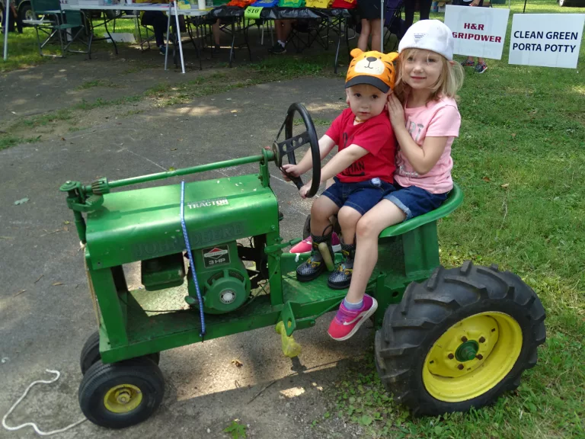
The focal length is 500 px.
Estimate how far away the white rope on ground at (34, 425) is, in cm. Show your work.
Edge pixels: (1, 423), (86, 419)
Physical size ≈ 36.1 cm
Size in pixels = √((86 - 1)² + (423 - 419)²) = 85 px
Distance from the camera = focal length · physical size / size in pixels = 500 · 36.1 / 85 = 212.4 cm
